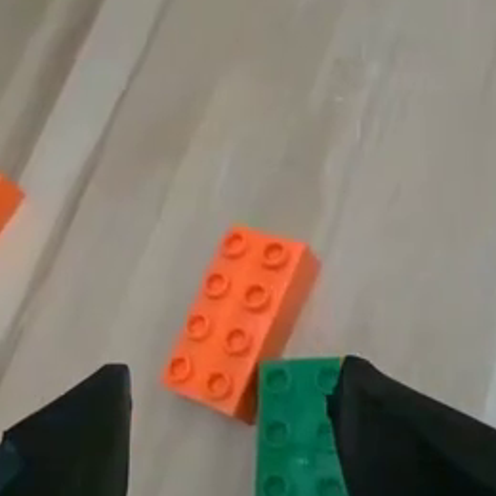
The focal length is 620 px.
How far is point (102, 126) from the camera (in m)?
0.307
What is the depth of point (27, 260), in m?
0.297
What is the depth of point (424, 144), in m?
0.223
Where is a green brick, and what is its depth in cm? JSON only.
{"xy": [304, 466], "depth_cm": 18.2}
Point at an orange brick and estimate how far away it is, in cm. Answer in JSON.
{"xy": [239, 315], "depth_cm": 21.1}
